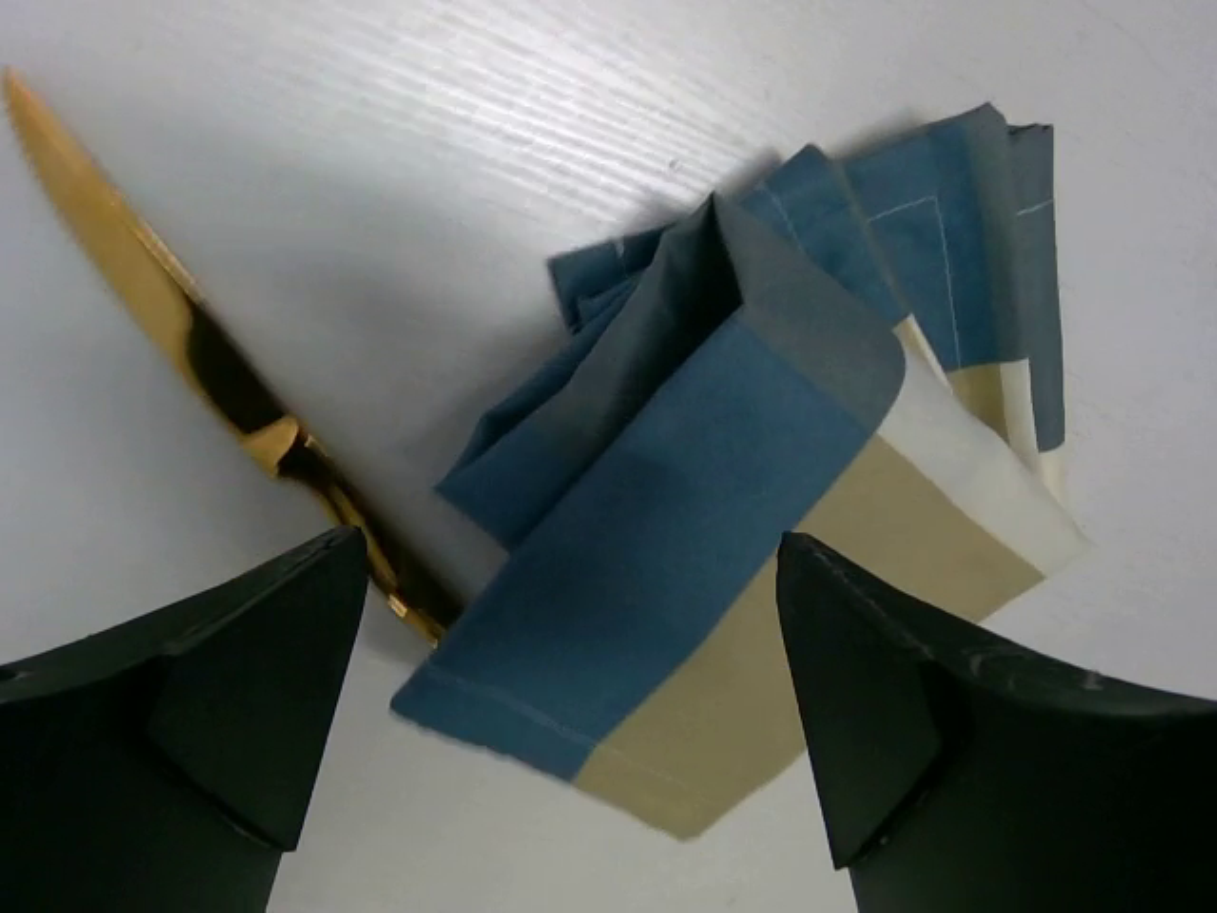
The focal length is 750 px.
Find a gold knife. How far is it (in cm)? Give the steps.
Pixel: (124, 248)
Endpoints: (189, 383), (234, 345)
Span in the image = √((234 - 189)² + (383 - 345)²) = 59 px
True span ≈ 1.7 cm
Depth = focal length · true span / span in the image = 750 · 1.7 / 59 = 21.6 cm
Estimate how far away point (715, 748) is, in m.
0.247
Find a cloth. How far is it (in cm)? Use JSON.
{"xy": [767, 371], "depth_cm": 18.0}
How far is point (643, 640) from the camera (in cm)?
21.4
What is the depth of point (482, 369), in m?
0.229
